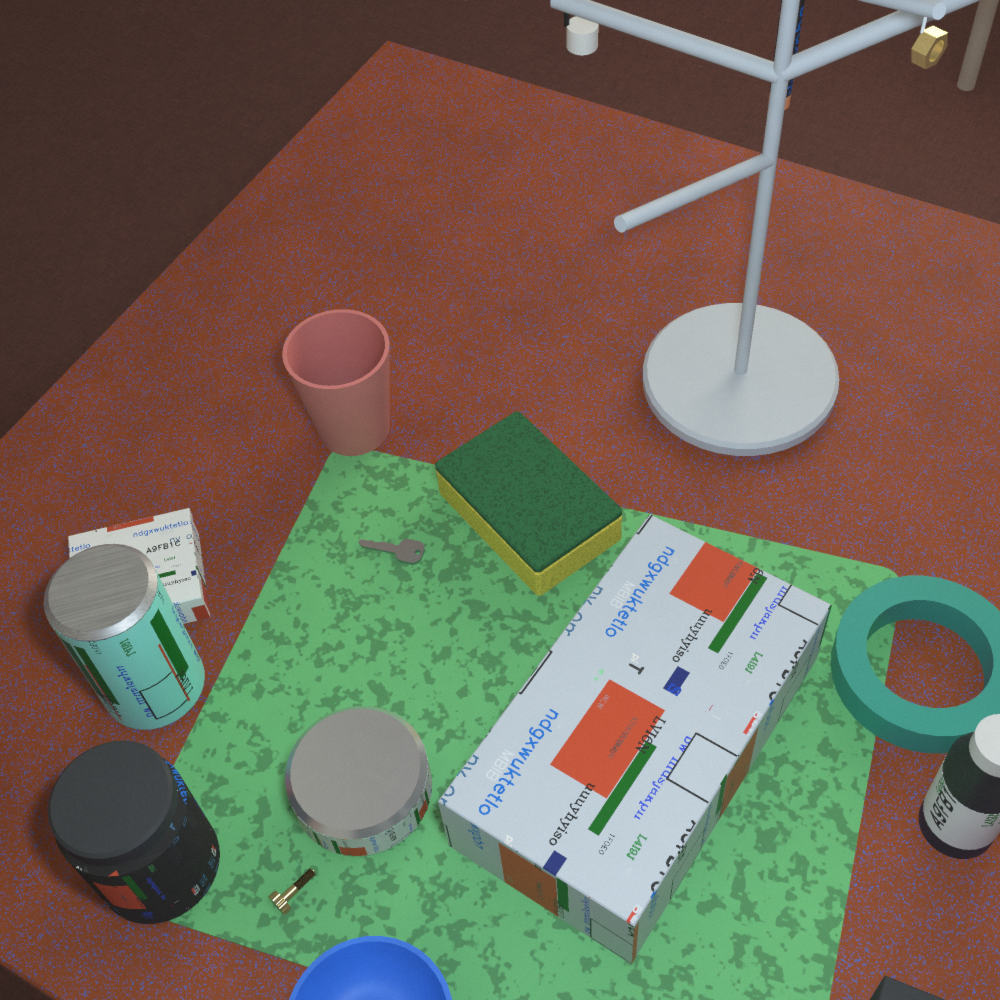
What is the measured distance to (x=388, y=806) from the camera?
75.4cm

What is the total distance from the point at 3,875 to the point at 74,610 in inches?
6.89

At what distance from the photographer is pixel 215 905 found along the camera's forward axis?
761 mm

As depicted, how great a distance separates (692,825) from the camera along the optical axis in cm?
70.2

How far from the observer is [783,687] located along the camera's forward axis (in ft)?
2.481

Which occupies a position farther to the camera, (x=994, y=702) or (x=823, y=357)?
(x=823, y=357)

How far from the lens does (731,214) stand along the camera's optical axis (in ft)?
3.542

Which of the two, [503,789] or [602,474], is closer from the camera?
[503,789]

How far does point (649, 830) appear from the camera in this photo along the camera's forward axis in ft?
2.303

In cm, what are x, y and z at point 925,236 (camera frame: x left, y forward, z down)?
(-34.3, 105.1, -21.3)

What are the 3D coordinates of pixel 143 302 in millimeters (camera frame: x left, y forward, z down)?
(290, 1059, -161)

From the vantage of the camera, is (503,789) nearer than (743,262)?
Yes

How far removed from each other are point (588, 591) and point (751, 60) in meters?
0.348

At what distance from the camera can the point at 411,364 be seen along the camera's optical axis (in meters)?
1.003

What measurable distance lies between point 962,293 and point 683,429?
26.5 cm

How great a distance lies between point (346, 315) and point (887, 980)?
1.791 ft

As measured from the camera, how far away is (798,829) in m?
0.767
